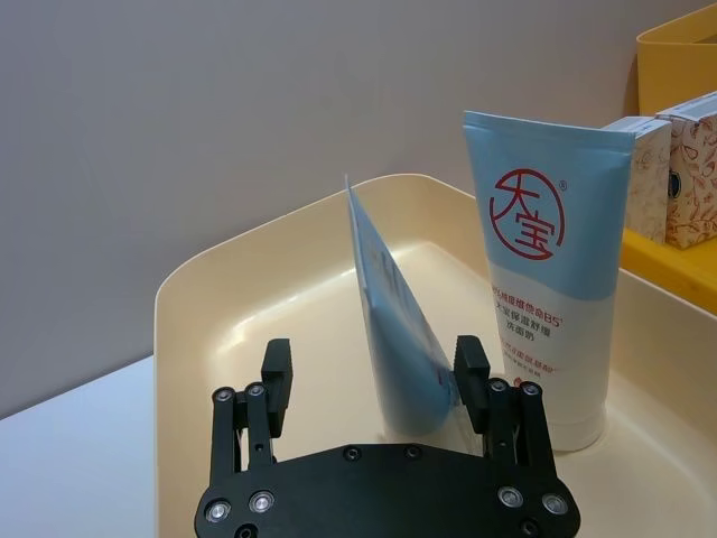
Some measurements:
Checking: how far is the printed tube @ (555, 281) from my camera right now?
17.6 centimeters
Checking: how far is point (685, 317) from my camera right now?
19.9 centimeters
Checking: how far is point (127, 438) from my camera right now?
33.7 centimeters
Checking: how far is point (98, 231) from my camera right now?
35.5 centimeters
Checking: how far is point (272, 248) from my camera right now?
39.9 centimeters
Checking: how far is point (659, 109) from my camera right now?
42.7 centimeters
